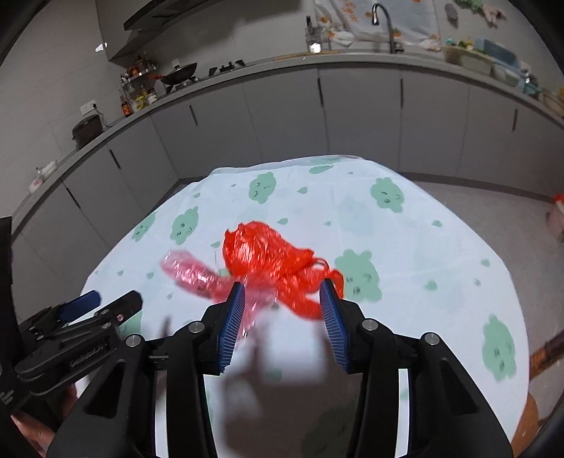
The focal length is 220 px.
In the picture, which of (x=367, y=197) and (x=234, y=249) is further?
(x=367, y=197)

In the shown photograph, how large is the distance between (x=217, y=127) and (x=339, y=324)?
4.744 ft

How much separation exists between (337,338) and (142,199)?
5.450ft

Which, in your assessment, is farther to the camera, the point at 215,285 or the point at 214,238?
the point at 214,238

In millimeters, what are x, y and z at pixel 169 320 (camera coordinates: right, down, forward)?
(-118, 96, 200)

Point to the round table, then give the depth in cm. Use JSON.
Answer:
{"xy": [423, 247], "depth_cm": 19.1}

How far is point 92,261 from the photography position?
97.8 centimetres

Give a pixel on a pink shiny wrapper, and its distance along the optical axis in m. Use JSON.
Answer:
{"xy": [192, 273], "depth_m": 0.197}

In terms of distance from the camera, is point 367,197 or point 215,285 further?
point 367,197

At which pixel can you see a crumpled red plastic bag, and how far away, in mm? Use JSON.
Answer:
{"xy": [271, 261], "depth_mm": 192}

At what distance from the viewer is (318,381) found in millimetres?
136

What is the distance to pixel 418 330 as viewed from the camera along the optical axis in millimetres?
139

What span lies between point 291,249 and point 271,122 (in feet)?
3.821

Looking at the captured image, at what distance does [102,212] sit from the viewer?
104.2cm

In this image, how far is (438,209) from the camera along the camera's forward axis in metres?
0.217

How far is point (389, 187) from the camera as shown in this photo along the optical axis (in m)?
0.262

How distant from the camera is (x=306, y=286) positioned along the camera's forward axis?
0.183 m

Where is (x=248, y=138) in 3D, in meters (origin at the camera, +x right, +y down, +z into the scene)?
(-0.194, -0.584, 1.281)

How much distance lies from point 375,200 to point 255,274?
17.2 centimetres

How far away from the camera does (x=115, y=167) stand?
1.091m
